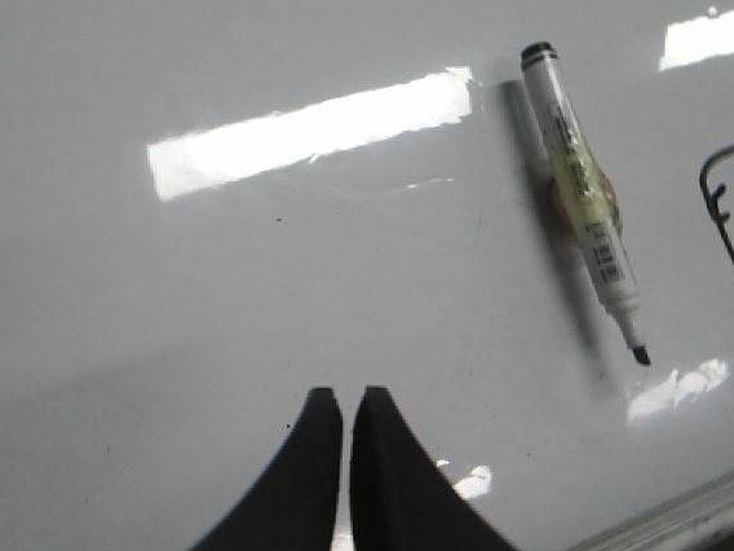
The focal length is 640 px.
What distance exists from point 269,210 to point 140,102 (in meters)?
0.059

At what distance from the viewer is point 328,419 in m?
0.098

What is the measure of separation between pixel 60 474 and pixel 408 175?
0.158 m

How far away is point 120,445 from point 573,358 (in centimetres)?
16.8

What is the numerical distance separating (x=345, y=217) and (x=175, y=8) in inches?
3.96

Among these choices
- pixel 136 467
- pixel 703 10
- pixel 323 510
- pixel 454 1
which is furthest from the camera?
pixel 703 10

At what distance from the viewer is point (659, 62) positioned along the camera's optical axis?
0.972ft

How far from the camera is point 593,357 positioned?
0.255m

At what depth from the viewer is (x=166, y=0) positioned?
234 millimetres

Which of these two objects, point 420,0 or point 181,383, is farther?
point 420,0

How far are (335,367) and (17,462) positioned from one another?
4.16 inches

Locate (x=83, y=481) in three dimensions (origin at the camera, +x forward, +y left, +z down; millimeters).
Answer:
(206, 91, 66)

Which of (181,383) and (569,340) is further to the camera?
(569,340)

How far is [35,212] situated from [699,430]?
258mm

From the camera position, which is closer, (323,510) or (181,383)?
(323,510)

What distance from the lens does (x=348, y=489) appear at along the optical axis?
0.347ft

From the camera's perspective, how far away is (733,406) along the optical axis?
0.264m

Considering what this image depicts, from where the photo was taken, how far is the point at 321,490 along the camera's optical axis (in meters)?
0.080

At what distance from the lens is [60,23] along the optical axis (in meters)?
0.220

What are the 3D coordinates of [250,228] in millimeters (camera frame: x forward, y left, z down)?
(226, 42, -17)

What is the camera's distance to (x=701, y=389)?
0.858 feet

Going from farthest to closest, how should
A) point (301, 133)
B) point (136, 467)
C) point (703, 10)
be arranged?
1. point (703, 10)
2. point (301, 133)
3. point (136, 467)

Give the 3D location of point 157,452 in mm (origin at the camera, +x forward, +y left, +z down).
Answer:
(213, 69, 58)
